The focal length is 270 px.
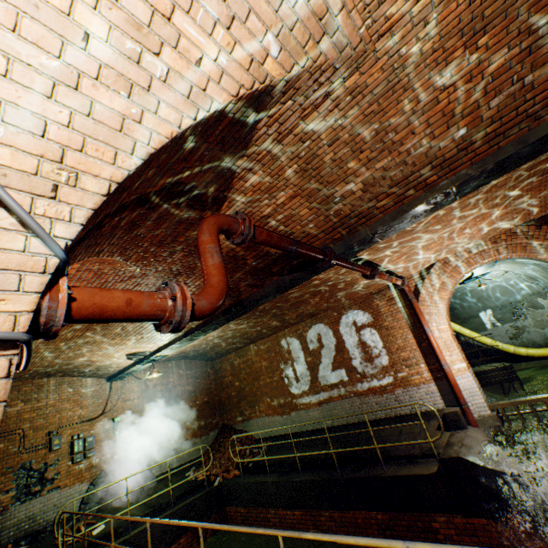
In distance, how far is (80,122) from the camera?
140cm

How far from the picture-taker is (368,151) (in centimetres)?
329

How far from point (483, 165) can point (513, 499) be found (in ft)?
18.9

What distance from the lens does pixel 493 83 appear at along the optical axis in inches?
110

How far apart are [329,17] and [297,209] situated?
2.22 m

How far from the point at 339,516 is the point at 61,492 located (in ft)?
26.7

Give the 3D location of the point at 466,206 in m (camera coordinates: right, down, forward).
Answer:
(4.02, -1.41, 5.73)

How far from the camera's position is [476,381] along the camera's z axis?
24.9 feet

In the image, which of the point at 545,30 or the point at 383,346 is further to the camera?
the point at 383,346

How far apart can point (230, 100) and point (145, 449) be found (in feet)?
40.3

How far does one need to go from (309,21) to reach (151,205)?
2.00m

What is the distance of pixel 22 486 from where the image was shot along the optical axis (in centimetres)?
773

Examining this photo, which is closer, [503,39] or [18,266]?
[18,266]

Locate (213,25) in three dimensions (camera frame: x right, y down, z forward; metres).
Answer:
(-0.36, -1.48, 1.63)

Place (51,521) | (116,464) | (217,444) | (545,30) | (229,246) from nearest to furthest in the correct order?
1. (545,30)
2. (229,246)
3. (51,521)
4. (116,464)
5. (217,444)

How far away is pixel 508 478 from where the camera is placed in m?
4.94

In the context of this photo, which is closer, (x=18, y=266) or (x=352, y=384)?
(x=18, y=266)

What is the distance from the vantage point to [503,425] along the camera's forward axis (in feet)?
23.0

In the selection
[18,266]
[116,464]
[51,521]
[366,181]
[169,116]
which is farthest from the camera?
[116,464]

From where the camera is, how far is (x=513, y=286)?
13.5 m

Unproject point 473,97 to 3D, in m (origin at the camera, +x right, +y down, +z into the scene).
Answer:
(2.10, -1.87, 2.90)

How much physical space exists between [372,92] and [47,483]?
12.3 m

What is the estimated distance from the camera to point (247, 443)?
11.5m
